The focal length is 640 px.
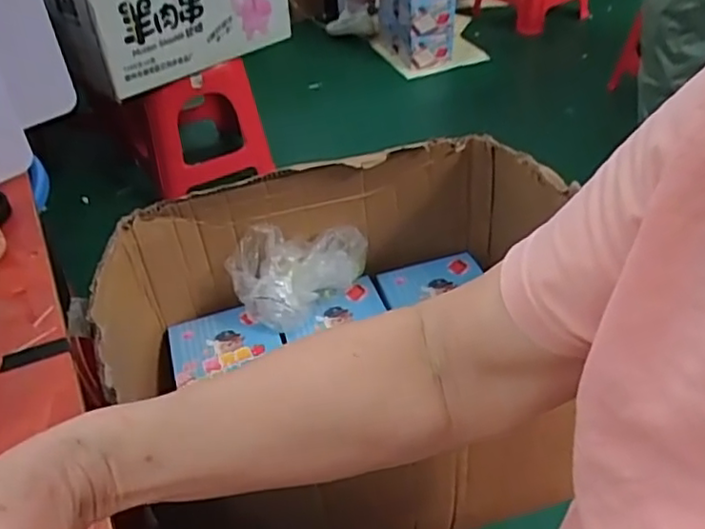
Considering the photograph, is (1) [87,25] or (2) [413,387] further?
(1) [87,25]

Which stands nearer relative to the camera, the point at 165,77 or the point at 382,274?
the point at 382,274

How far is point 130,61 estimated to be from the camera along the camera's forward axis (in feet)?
4.726

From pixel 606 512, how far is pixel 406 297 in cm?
62.9

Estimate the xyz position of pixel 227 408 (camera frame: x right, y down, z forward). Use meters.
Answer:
(-0.061, 0.070, 0.311)

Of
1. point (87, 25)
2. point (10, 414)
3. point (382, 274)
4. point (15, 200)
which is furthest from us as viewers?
point (87, 25)

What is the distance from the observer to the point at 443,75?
2.488 metres

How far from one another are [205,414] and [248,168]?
1.515 meters

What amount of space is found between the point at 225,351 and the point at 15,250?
0.299 m

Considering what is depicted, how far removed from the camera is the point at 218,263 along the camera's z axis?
891 millimetres

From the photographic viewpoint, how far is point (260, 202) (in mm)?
840

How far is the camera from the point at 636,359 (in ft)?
0.818

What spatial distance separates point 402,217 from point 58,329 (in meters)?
0.521

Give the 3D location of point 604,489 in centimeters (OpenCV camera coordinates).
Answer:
(10.8, 9.7, 27.6)

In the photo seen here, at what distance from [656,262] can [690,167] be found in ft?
0.118

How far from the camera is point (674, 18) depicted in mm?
1447

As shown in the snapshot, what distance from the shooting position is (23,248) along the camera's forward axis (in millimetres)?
622

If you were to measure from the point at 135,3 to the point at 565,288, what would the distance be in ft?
4.507

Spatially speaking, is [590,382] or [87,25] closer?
[590,382]

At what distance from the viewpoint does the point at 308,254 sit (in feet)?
2.816

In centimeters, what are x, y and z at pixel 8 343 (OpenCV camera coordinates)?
(-28.5, 6.6, 53.0)

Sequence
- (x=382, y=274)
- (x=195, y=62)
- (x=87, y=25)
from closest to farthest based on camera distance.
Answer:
(x=382, y=274) < (x=87, y=25) < (x=195, y=62)

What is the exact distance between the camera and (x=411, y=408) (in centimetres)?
34.7
